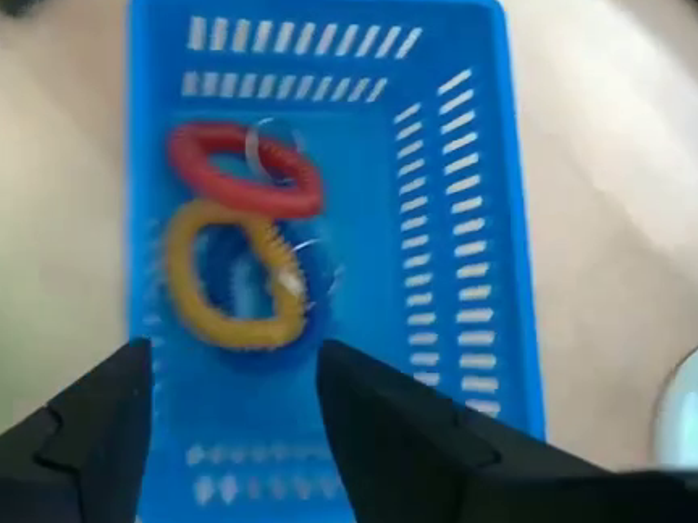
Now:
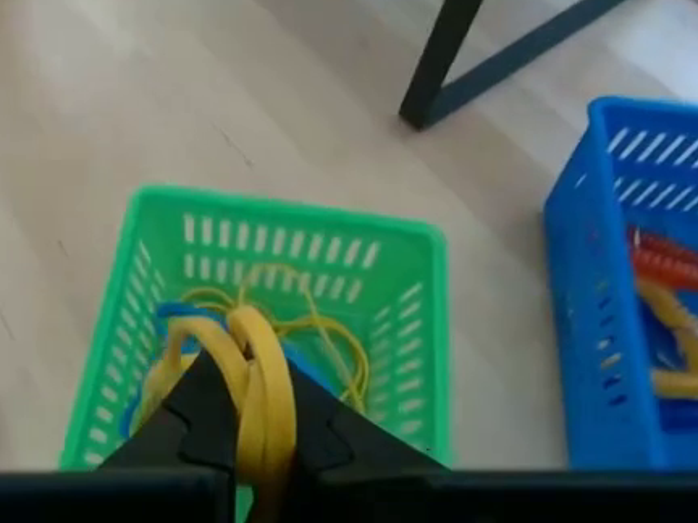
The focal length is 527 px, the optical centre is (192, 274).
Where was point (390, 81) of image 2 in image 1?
out of view
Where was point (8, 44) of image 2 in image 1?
out of view
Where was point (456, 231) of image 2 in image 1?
[60, 157]
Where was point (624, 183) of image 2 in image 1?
[238, 77]
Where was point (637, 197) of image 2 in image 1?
[262, 91]
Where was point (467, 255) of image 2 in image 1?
[73, 189]
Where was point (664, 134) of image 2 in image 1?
[251, 18]
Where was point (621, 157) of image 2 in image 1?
[217, 48]
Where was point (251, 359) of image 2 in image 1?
on the gripper
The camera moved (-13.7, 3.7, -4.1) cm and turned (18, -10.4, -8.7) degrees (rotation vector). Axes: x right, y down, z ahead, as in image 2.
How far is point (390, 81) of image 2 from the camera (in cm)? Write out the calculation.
In image 1: out of view, so can't triangulate
Depth by eye ≈ 29.1 cm
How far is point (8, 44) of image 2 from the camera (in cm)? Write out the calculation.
In image 1: out of view, so can't triangulate
Depth by eye ≈ 31.2 cm
